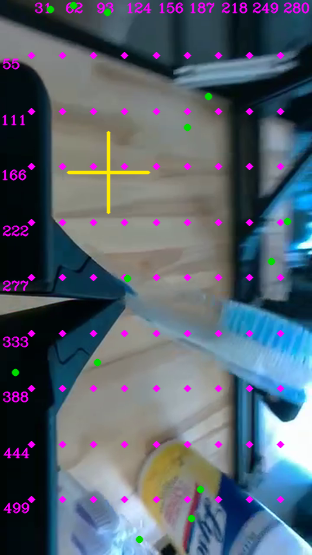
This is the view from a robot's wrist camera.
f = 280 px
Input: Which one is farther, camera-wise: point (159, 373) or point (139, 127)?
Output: point (159, 373)
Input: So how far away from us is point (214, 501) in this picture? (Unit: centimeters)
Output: approximately 33.7 centimetres
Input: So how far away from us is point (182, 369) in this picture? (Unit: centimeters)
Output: approximately 43.6 centimetres
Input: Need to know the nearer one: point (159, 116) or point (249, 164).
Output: point (159, 116)
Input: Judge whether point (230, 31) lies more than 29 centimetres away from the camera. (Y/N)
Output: Y
